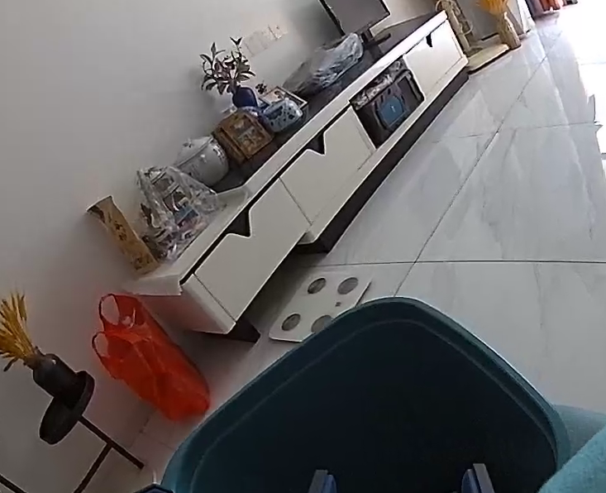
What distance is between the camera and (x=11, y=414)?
1332 millimetres

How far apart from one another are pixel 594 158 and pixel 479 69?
4.498ft

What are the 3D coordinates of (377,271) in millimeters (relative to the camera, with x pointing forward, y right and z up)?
(1555, 228, -77)

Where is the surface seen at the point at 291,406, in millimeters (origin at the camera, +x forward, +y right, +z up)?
(295, -8, -95)

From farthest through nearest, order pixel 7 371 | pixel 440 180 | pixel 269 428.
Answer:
pixel 440 180 > pixel 7 371 > pixel 269 428

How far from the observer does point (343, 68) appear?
2.159 meters

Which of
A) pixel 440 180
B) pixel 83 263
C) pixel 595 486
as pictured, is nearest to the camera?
pixel 595 486

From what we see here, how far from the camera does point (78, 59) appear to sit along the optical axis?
157.0 centimetres

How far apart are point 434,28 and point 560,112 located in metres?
0.917

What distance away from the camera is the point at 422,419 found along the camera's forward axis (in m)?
0.300

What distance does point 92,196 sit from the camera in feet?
5.225

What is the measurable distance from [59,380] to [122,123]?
2.889ft

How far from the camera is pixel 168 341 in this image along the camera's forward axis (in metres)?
1.504

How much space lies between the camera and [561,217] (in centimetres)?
129.3

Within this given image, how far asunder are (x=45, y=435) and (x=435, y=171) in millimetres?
1610

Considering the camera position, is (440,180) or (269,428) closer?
(269,428)

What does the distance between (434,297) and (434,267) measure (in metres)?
0.131

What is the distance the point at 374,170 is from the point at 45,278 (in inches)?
50.00

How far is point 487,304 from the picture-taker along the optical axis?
1.186 m

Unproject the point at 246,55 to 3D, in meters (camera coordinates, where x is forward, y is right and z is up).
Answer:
(2.040, -0.258, 0.814)

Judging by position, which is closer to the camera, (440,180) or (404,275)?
(404,275)

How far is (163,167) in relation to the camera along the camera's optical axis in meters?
1.682

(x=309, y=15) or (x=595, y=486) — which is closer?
(x=595, y=486)
